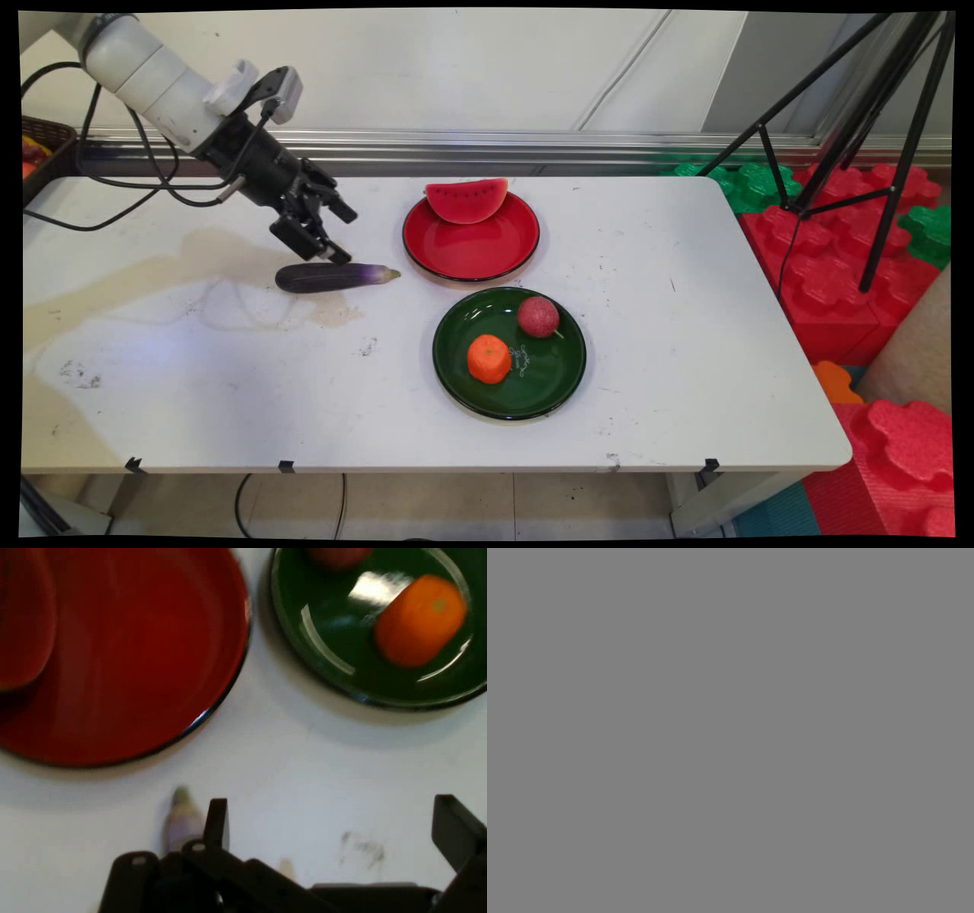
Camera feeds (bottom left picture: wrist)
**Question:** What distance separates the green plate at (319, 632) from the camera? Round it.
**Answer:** 41 cm

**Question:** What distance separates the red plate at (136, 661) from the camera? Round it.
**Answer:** 39 cm

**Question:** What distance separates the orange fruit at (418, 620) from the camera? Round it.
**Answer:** 37 cm

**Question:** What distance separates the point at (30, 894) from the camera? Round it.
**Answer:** 33 cm

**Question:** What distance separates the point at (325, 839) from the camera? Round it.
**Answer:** 36 cm

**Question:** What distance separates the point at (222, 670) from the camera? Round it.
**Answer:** 37 cm

